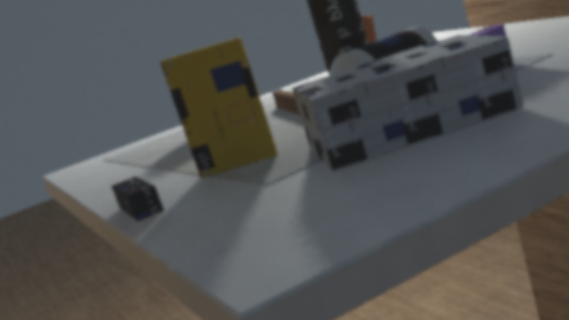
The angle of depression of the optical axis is 13°.
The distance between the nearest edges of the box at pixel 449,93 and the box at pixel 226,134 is 3.3 centimeters.
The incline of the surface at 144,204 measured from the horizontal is 90°.
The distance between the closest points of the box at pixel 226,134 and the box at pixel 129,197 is 5.3 centimeters.
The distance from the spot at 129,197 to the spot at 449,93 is 27.7 centimeters.
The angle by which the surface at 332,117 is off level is 90°.
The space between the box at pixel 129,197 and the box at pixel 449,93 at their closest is 14.0 centimeters.
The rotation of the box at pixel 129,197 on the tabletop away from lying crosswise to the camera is 65°.
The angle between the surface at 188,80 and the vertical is 0°.
